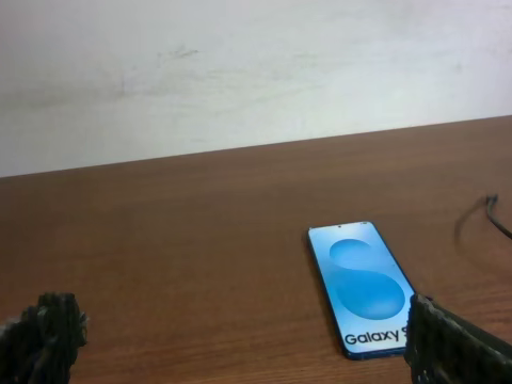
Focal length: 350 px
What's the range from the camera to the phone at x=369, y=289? 311 millimeters.
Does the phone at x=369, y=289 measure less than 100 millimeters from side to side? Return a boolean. True
